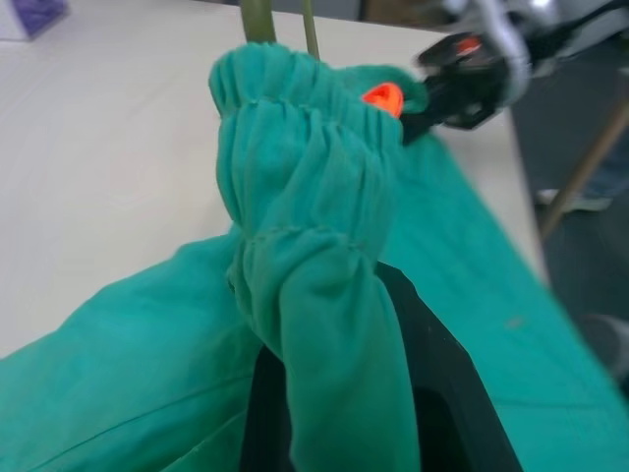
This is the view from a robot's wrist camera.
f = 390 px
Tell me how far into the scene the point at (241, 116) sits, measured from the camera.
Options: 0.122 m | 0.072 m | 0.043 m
0.072 m
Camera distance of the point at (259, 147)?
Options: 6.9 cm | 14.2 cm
6.9 cm
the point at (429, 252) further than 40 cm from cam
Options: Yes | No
No
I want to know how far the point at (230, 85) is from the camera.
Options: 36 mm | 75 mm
75 mm
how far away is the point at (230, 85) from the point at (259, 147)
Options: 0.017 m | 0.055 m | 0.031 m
0.017 m
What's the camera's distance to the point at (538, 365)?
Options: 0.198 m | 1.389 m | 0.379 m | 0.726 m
0.198 m
